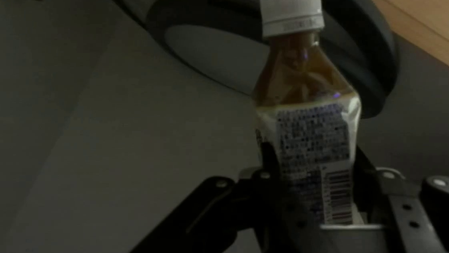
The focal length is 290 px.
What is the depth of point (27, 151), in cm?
32.4
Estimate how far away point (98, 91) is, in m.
0.388
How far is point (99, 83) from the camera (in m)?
0.388
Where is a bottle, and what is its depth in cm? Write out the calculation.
Pixel: (306, 101)
Endpoints: (255, 106), (361, 106)
Size in the image = 361 − 255 = 106 px
Physical size ≈ 5.0 cm
Distance = focal length × physical size ÷ size in the image = 290 × 5.0 ÷ 106 = 13.7 cm
